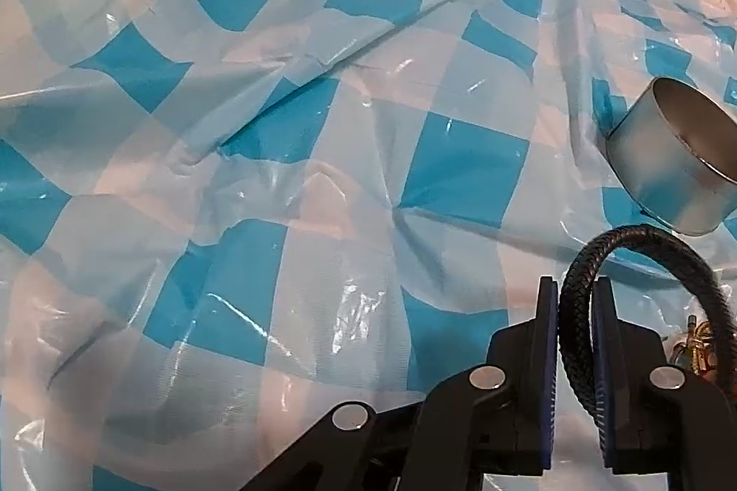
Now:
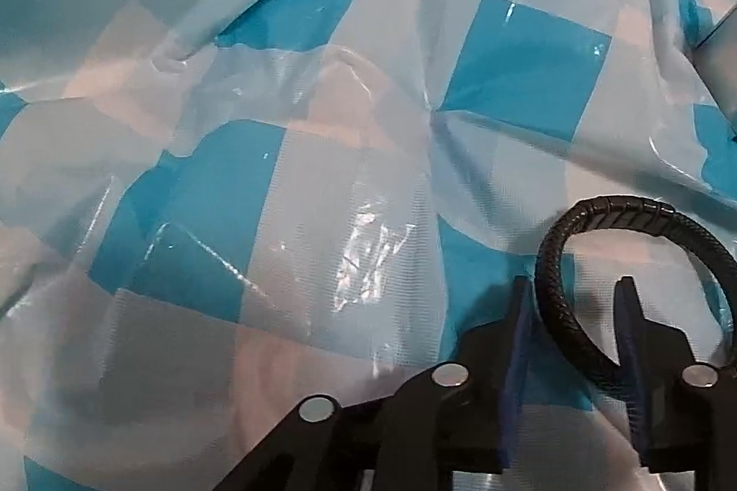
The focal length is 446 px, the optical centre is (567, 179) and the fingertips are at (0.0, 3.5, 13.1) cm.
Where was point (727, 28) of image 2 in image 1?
[634, 115]
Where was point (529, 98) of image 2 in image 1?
[466, 195]
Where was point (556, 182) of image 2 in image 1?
[491, 258]
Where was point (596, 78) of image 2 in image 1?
[518, 176]
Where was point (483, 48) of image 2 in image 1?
[429, 158]
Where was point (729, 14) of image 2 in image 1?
[636, 102]
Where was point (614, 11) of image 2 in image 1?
[532, 118]
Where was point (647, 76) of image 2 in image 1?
[558, 171]
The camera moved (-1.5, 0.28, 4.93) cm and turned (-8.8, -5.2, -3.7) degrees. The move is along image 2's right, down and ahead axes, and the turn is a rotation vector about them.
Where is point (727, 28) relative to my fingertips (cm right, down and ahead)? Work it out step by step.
Same point in image 1: (634, 115)
Lens distortion: too large to triangulate
Depth ≈ 20.9 cm
Right of the camera ≈ 8.2 cm
Down from the camera ≈ -7.8 cm
From the fingertips = (right, down, depth) − fingertips = (8.2, -7.8, 20.9) − (0.0, 3.5, 13.1) = (8.2, -11.3, 7.8) cm
Between the fingers? no
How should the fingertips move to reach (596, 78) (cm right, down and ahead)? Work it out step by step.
Same point in image 1: (518, 176)
Lens distortion: small
With the camera's turn undone = (518, 176) rotated by (8.8, 5.2, 3.7) degrees = (561, 105)
Parallax in x = 561 − 596 = -35 px
Pixels from centre = 561 − 567 = -6 px
Depth = (focal length × move right − pixels from centre × move ahead) ÷ parallax = (446 × (-1.5) − (-6) × 4.93) ÷ (-35) = (-669 − (-29.58)) ÷ (-35) = -639.42 ÷ (-35) = 18.3 cm
Right of the camera ≈ 1.2 cm
Down from the camera ≈ -4.3 cm
From the fingertips = (right, down, depth) − fingertips = (1.2, -4.3, 18.3) − (0.0, 3.5, 13.1) = (1.2, -7.8, 5.2) cm
Between the fingers? no
